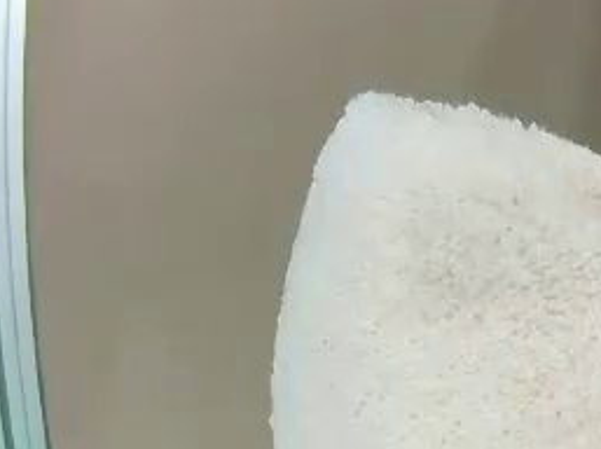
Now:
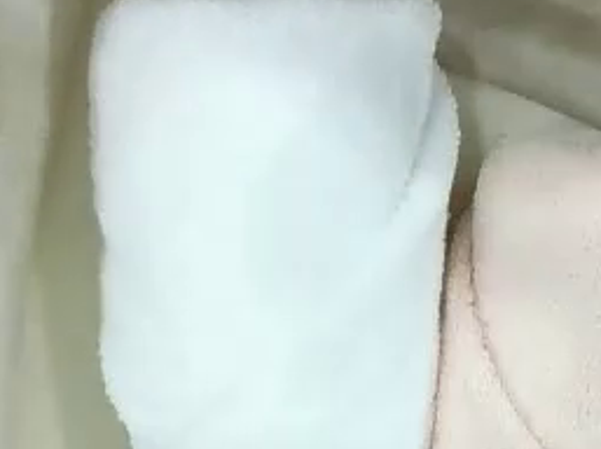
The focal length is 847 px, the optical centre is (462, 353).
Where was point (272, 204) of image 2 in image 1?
out of view
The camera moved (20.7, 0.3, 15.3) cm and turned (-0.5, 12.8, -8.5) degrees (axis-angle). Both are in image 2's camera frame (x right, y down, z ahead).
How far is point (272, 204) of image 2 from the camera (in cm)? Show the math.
In image 1: out of view, so can't triangulate
Depth by eye ≈ 16.3 cm
